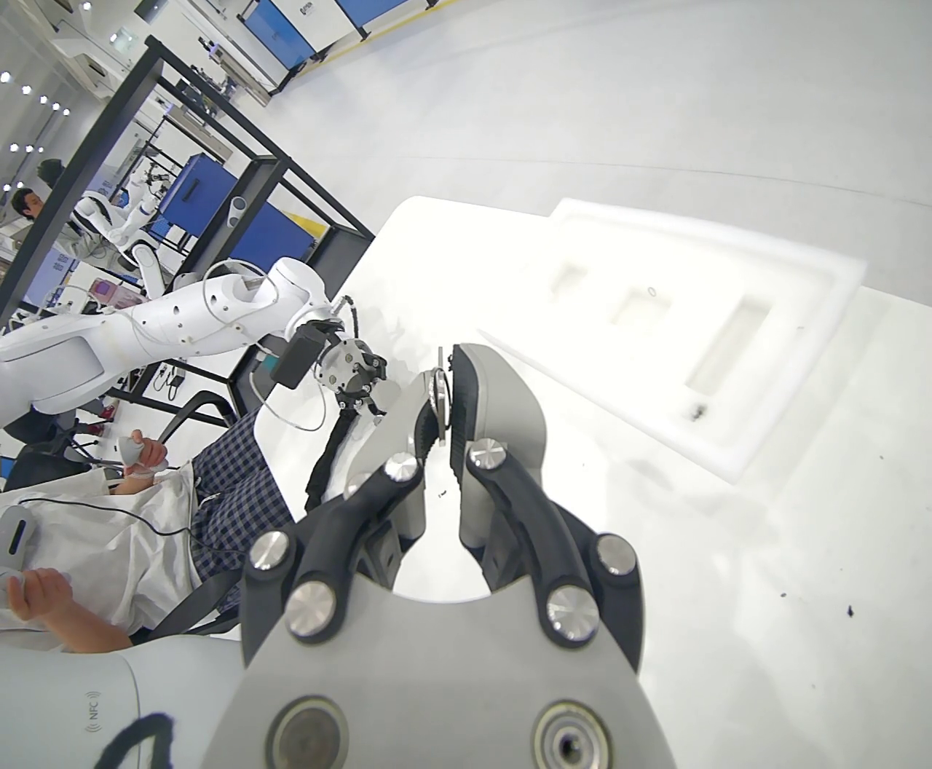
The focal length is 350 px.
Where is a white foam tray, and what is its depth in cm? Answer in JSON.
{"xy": [729, 290], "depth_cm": 30.3}
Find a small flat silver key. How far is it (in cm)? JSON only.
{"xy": [438, 395], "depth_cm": 11.3}
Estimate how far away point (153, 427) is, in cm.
258.3
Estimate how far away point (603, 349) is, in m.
0.350
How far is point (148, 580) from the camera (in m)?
0.660
